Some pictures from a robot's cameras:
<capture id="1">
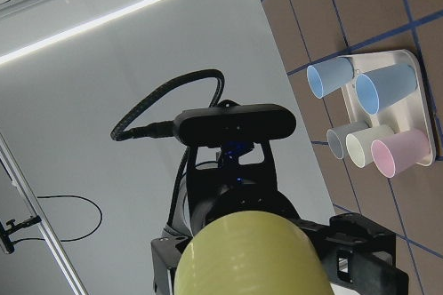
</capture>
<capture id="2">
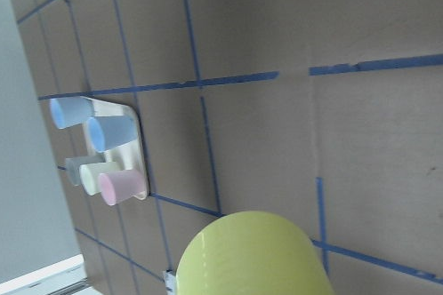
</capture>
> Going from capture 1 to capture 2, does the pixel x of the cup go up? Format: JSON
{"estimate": "no"}
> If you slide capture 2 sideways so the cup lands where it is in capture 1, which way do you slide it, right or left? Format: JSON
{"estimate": "right"}
